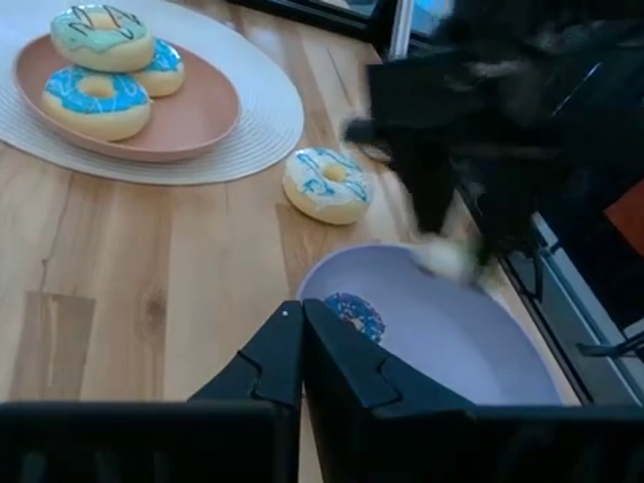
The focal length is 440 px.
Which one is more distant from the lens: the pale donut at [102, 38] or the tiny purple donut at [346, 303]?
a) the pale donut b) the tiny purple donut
a
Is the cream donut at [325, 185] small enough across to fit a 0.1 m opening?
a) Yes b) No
a
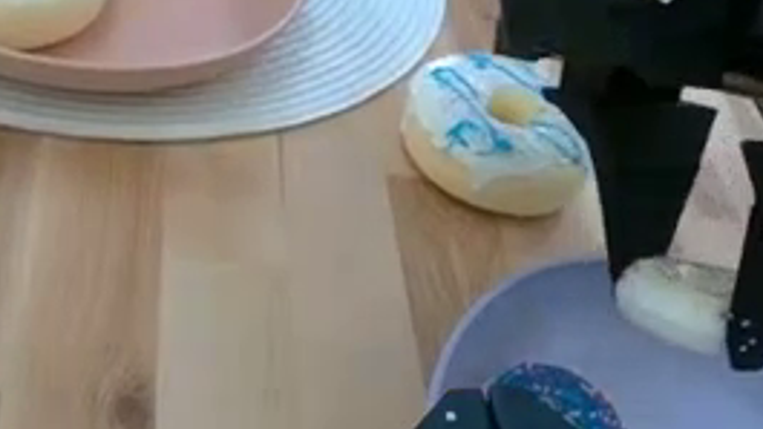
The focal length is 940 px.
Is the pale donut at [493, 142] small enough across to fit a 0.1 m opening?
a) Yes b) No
a
